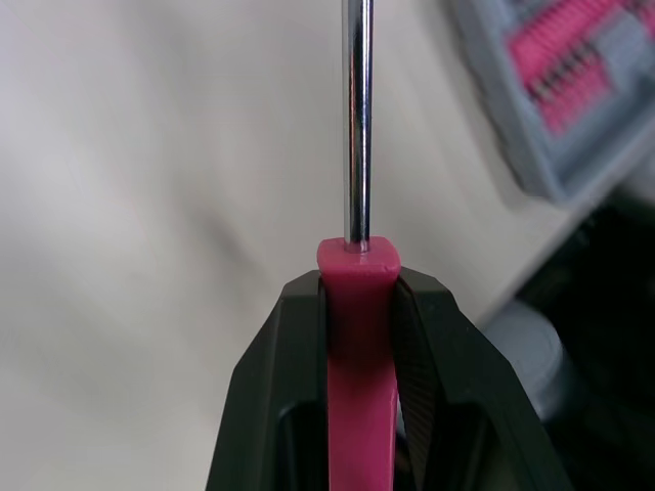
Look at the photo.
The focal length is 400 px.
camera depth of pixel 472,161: 22.0 centimetres
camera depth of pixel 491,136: 22.0 centimetres
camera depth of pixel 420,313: 7.1 centimetres
